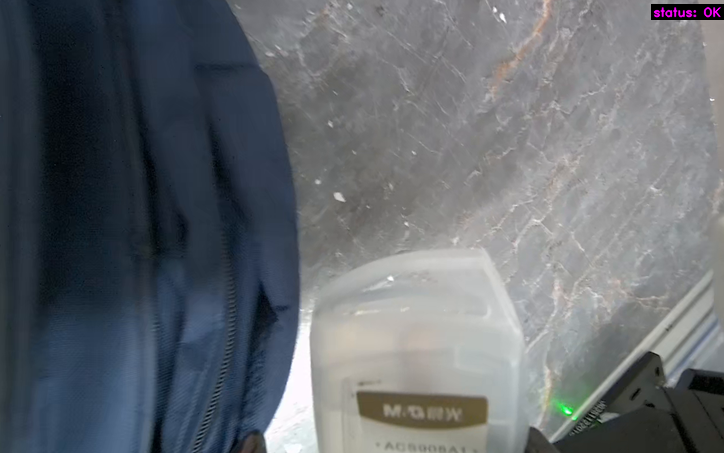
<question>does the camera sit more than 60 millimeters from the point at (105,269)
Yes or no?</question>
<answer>yes</answer>
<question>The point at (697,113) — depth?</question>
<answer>I'd estimate 333 millimeters.</answer>
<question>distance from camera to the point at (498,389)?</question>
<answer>The depth is 70 millimeters.</answer>
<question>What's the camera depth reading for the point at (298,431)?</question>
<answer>About 223 millimeters.</answer>
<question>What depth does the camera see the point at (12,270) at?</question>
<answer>I'd estimate 122 millimeters.</answer>
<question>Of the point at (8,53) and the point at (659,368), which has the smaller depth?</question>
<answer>Should be the point at (8,53).</answer>
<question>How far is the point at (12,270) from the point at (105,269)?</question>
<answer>It's about 23 millimeters.</answer>
